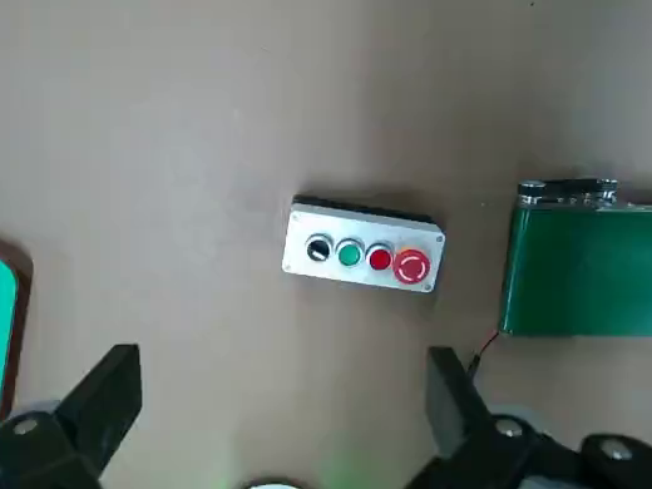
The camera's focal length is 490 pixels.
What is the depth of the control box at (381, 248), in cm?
53.7
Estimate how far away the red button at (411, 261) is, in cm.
51.8
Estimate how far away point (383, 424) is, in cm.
66.2
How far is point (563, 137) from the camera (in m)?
0.57
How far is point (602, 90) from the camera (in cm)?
55.4
